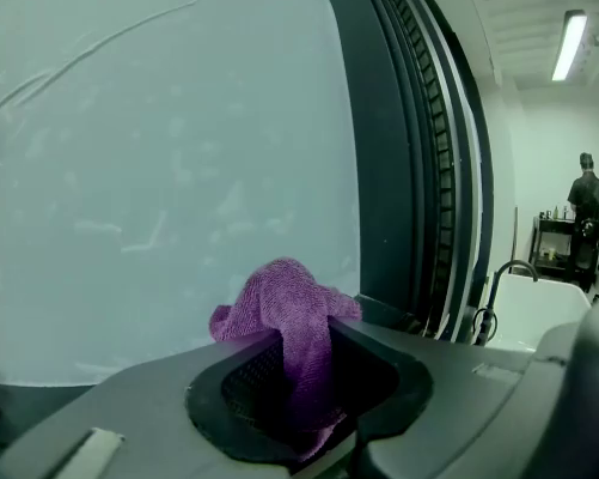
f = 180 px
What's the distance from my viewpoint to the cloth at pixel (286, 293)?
4.1 inches
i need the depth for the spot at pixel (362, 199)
6.7 inches
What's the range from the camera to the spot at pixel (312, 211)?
5.6 inches
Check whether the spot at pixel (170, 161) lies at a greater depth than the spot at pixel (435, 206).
no
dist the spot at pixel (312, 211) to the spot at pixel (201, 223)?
3.3 inches
